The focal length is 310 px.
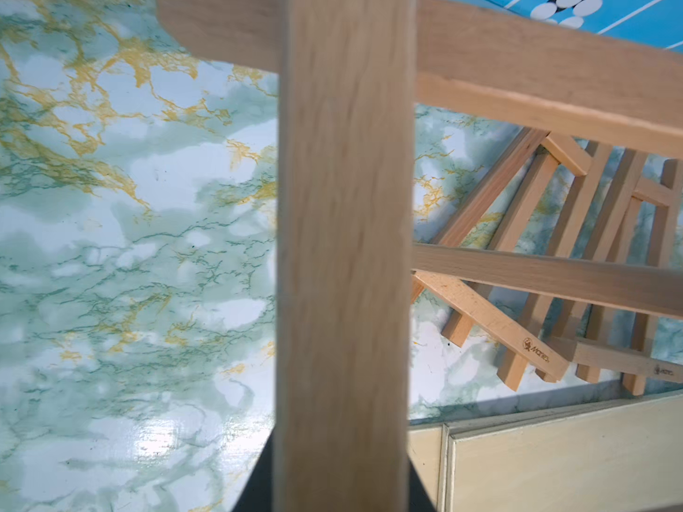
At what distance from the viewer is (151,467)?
258 mm

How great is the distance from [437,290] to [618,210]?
25.6 centimetres

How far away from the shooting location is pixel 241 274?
265 mm

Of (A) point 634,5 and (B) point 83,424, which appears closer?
(B) point 83,424

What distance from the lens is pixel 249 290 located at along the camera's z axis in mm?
268

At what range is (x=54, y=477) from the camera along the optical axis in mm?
236

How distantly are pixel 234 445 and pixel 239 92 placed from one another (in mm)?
281

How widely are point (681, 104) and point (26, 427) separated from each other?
383mm

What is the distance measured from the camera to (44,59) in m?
0.20

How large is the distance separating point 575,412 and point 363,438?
445 millimetres

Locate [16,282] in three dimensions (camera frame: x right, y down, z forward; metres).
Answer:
(-0.231, 0.017, 0.214)

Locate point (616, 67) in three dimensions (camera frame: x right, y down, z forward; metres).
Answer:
(0.071, -0.046, 0.083)

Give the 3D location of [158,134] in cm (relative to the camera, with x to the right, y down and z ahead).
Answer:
(-14.2, -8.9, 23.3)

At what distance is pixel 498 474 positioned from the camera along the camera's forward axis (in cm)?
35.9

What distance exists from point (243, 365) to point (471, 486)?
0.27 m

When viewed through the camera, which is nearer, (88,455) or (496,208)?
(88,455)

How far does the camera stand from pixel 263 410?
283 mm

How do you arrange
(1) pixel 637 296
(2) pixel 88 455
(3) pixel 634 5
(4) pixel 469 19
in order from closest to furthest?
(4) pixel 469 19, (1) pixel 637 296, (2) pixel 88 455, (3) pixel 634 5

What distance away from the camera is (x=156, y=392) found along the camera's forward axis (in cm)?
25.3

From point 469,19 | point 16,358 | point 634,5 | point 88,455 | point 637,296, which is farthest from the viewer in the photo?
point 634,5

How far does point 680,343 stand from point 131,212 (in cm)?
70.0

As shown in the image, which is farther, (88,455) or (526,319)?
(526,319)

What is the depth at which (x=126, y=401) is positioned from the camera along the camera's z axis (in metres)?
0.25
